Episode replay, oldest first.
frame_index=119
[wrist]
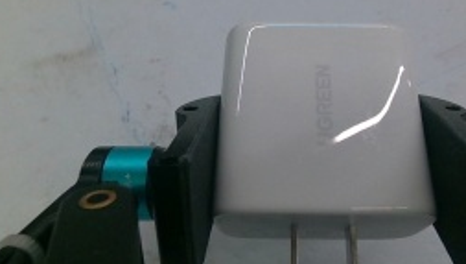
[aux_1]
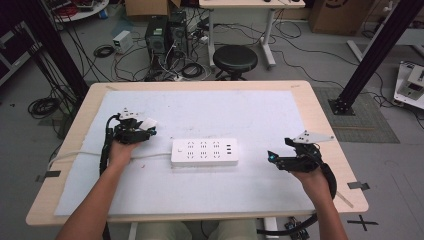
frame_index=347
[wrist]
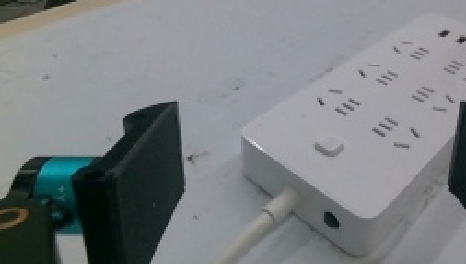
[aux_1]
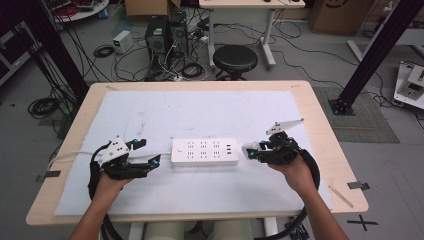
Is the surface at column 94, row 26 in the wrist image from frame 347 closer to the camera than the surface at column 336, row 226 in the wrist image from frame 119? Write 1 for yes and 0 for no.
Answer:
0
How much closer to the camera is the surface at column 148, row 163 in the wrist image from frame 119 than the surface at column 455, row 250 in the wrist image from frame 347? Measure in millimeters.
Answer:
99 mm
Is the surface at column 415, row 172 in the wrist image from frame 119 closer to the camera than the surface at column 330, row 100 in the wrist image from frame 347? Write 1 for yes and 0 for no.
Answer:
1
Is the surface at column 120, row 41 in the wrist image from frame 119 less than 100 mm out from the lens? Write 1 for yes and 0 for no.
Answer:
0
